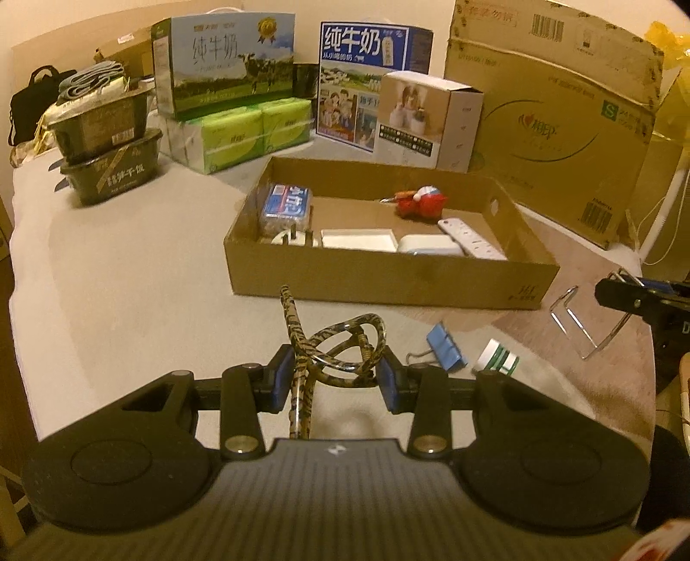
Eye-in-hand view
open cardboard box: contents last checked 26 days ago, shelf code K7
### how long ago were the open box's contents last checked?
26 days ago

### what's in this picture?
A gripper holds a patterned, looped object over a table with an open cardboard box of small items, a small bottle, and cartons and packs stacked behind.

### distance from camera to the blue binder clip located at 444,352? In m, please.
0.260

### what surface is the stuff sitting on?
It's on a table with a pale, whitish top.

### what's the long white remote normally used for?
controlling a device from a distance

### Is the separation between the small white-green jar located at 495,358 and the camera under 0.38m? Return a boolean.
True

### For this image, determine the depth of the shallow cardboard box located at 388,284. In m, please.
0.294

